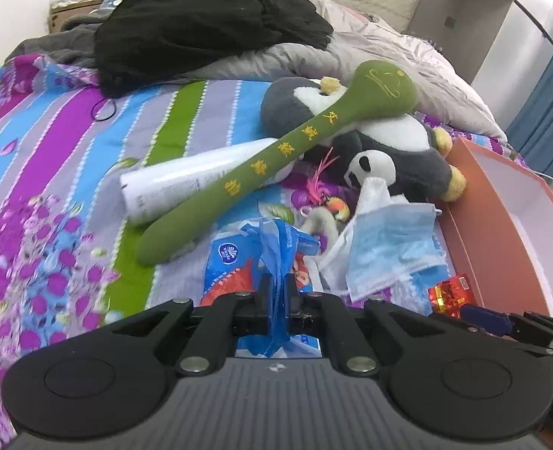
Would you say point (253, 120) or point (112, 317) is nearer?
point (112, 317)

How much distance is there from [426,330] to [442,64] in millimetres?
1367

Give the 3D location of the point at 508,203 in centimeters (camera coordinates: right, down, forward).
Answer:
(51.2, -4.1, 46.5)

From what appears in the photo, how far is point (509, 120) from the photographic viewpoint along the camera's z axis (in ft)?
5.435

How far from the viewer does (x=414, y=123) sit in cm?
36.9

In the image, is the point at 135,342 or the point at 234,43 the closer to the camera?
the point at 135,342

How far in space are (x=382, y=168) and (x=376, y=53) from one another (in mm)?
573

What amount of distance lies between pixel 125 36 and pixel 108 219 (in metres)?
0.355

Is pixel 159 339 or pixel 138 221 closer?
pixel 159 339

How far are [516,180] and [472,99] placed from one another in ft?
2.118

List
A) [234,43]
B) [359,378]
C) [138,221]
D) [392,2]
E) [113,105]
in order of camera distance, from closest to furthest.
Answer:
1. [359,378]
2. [138,221]
3. [113,105]
4. [234,43]
5. [392,2]

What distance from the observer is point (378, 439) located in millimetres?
38

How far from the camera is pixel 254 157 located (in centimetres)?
29.8

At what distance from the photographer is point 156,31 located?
36.8 centimetres

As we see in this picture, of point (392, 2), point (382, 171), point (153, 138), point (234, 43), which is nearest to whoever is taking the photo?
point (382, 171)

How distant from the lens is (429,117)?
23.90 inches

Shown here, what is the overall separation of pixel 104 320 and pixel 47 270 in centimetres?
8.3

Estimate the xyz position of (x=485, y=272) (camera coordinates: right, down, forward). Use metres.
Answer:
(0.270, 0.065, 0.289)

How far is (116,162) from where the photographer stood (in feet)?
1.050

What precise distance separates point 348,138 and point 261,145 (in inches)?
4.55

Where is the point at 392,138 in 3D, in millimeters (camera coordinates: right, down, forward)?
(157, -116, 347)

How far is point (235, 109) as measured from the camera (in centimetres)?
43.9

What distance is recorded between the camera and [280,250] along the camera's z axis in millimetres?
155
